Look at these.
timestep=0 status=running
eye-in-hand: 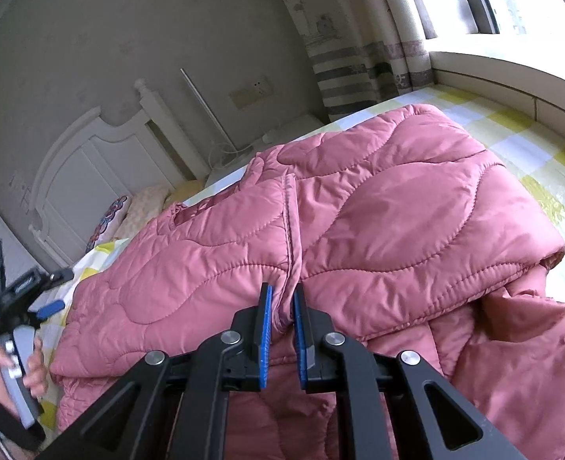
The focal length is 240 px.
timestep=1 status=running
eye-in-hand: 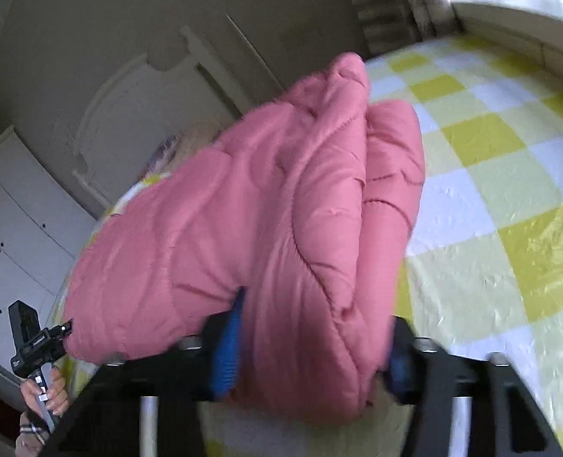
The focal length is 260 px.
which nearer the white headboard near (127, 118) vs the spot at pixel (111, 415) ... the spot at pixel (111, 415)
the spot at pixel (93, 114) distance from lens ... 141.3 cm
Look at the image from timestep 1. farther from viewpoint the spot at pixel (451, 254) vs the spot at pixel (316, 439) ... the spot at pixel (451, 254)
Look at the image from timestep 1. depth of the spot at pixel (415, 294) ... 11.7 cm
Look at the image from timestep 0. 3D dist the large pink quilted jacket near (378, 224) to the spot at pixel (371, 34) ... 59.9 cm
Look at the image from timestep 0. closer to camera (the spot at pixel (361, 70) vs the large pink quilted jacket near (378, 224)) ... the large pink quilted jacket near (378, 224)
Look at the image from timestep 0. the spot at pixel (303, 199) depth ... 17.3 cm
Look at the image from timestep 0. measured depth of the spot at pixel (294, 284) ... 11.9 cm
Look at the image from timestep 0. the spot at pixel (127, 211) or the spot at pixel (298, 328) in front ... the spot at pixel (298, 328)
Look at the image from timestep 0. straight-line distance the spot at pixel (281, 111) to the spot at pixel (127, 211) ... 97.9 cm
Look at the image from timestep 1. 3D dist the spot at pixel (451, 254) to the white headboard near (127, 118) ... 191.4 cm
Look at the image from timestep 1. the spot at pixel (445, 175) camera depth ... 14.9 cm
